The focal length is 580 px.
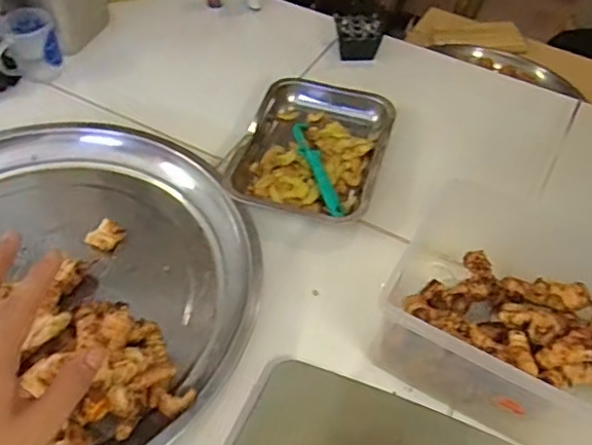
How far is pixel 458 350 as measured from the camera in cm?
50.6

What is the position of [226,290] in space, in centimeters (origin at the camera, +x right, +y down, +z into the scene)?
(-7.9, 7.7, 65.4)

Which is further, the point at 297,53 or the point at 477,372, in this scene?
the point at 297,53

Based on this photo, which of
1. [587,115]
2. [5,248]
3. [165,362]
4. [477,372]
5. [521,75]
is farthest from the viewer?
[521,75]

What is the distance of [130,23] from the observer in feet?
3.40

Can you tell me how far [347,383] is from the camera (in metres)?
0.57

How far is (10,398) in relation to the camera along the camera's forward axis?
34.0cm

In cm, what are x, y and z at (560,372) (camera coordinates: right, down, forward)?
(26.3, 14.9, 56.3)

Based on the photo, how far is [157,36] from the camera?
103.0 cm

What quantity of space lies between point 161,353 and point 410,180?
1.322ft

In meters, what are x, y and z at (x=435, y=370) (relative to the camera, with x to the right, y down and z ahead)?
(0.138, 0.146, 0.562)

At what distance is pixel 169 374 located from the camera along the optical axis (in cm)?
57.3

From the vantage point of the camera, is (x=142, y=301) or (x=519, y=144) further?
(x=519, y=144)

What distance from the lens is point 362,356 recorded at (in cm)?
61.3

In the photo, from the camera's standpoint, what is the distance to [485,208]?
0.78 metres

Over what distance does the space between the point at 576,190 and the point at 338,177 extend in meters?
0.32

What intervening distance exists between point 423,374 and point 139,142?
0.42 meters

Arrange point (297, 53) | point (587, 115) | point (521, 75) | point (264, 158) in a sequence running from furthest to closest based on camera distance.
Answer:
point (521, 75), point (297, 53), point (587, 115), point (264, 158)

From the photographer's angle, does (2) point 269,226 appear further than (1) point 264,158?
No

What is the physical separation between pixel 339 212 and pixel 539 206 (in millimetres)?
271

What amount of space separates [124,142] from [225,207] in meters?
0.14

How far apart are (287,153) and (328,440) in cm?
39.8

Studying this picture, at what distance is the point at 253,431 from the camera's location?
1.791ft
